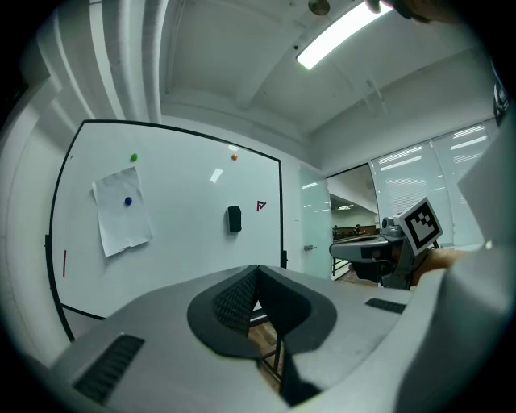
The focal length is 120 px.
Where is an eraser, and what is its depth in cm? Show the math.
Location: (234, 219)
Endpoints: (234, 206), (235, 231)
Size in the image = √((235 − 234)² + (231 − 206)²) = 25 px
Real size ≈ 11.0 cm
Depth = focal length × real size / size in the image = 120 × 11.0 / 25 = 52.8 cm
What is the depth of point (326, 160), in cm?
240.1
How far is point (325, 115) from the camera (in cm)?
204.7
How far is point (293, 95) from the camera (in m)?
1.719
